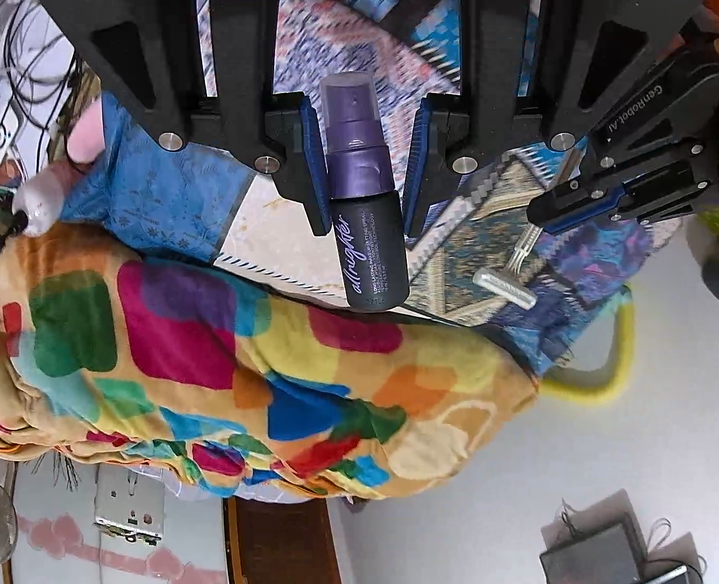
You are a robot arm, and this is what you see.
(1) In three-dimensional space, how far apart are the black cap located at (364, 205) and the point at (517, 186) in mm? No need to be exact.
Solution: 308mm.
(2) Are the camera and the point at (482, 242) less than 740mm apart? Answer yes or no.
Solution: Yes.
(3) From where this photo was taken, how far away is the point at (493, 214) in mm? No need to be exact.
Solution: 356mm.
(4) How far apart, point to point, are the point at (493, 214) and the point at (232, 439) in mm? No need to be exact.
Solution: 595mm.
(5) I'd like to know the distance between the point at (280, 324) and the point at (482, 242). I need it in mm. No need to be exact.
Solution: 274mm.
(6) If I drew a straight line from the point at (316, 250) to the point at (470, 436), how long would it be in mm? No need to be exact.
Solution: 528mm.
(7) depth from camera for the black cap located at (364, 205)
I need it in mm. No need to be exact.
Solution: 106mm.
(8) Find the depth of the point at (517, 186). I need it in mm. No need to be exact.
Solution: 333mm.
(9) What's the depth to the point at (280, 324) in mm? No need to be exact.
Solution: 393mm.
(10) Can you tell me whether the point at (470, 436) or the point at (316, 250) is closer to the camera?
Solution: The point at (316, 250).
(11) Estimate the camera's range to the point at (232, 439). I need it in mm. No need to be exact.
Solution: 552mm.
